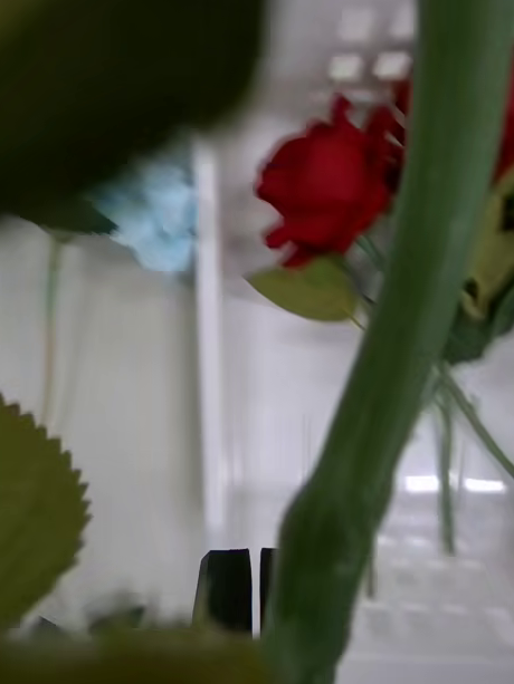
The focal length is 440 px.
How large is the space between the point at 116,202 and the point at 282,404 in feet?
0.548

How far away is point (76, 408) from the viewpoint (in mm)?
325

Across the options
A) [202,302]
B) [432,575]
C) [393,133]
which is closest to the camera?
[393,133]

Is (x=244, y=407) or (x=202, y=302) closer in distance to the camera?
(x=202, y=302)

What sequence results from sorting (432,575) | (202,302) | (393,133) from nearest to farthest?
(393,133) < (202,302) < (432,575)

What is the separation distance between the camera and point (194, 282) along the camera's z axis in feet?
0.989

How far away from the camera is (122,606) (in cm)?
35.5

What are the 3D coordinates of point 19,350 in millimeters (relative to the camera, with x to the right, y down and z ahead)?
(-175, 7, 319)

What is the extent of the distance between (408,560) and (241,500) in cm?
12.5

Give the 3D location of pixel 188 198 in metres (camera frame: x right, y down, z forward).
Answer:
(-0.039, -0.081, 0.245)

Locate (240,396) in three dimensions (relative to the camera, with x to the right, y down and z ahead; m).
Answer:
(-0.011, 0.038, 0.305)

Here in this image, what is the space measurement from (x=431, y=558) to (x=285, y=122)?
31.2 centimetres

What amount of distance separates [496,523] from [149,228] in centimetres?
30.9

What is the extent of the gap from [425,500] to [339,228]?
20.9 centimetres

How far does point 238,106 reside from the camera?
0.872ft

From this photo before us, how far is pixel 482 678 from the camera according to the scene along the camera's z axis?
1.134 ft

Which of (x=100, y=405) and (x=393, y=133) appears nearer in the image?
(x=393, y=133)

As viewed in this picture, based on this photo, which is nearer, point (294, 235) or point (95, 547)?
point (294, 235)

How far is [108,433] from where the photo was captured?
32.7 centimetres

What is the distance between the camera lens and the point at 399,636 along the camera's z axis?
25.8 centimetres

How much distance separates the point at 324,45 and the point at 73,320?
232mm

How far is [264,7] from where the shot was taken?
0.198 metres

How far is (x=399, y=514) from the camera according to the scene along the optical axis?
1.036ft
